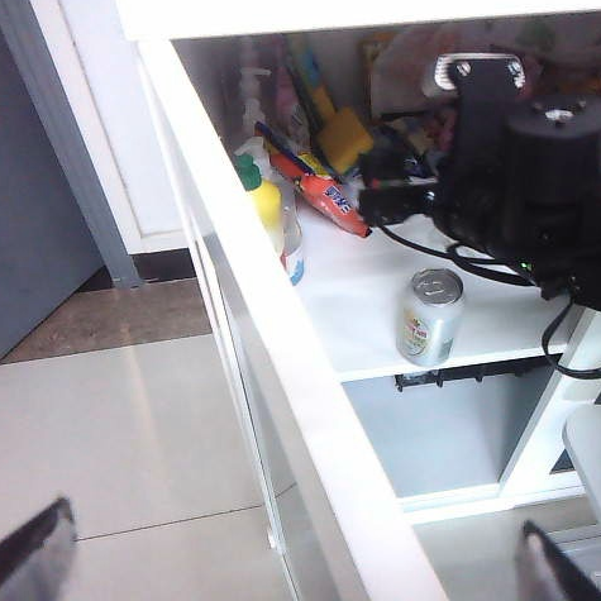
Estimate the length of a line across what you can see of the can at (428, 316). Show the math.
Real size: about 6.2 cm
Edge pixels: (401, 313), (458, 320)
Size in the image = sqrt((458 - 401)^2 + (320 - 313)^2) = 57 px
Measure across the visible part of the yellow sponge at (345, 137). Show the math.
Real size: about 7.4 cm
Edge pixels: (326, 156), (361, 123)
Size in the image = sqrt((361 - 326)^2 + (156 - 123)^2) = 48 px
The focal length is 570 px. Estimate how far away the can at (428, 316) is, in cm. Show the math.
Distance = focal length * real size / size in the image = 570 * 6.2 / 57 = 62.0 cm
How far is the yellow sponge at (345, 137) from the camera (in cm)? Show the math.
Distance = focal length * real size / size in the image = 570 * 7.4 / 48 = 87.9 cm
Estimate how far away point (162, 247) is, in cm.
143.3
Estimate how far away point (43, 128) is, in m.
1.166
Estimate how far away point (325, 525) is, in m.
0.164
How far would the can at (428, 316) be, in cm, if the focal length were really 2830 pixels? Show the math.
Distance = focal length * real size / size in the image = 2830 * 6.2 / 57 = 307.8 cm
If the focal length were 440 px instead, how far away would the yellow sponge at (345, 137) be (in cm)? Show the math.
Distance = focal length * real size / size in the image = 440 * 7.4 / 48 = 67.8 cm
